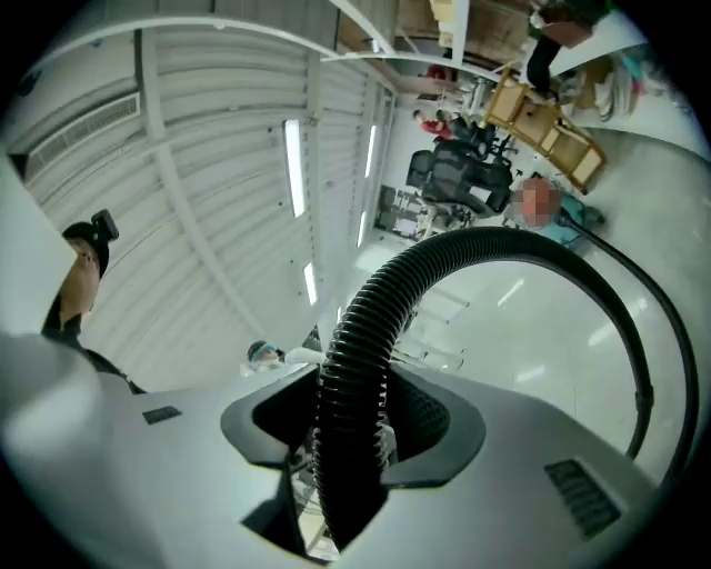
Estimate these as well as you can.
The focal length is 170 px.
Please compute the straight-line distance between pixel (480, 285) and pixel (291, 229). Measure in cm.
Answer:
About 298.8 cm
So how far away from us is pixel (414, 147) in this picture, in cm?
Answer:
About 393.3 cm
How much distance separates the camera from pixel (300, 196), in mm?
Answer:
About 2095 mm
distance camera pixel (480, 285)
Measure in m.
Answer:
About 1.729 m
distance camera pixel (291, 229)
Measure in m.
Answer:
About 2.820 m
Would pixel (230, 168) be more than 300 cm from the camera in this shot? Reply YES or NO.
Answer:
NO
